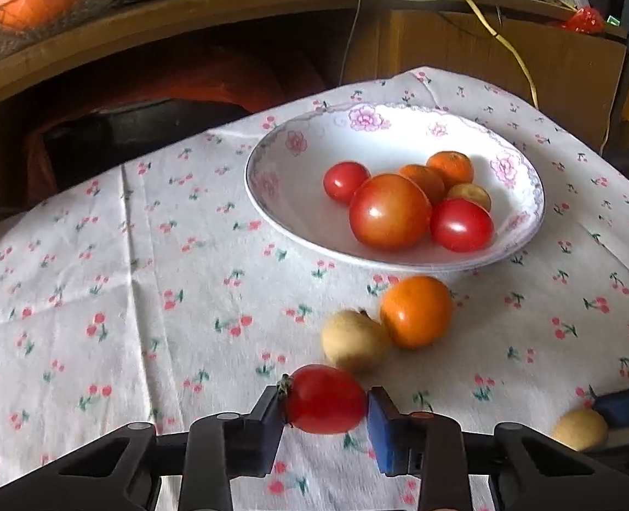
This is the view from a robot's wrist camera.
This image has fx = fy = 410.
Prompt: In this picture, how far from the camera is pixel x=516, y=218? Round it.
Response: 21 cm

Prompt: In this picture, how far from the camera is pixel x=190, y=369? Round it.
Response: 17 cm

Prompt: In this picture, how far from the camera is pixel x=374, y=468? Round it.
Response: 14 cm

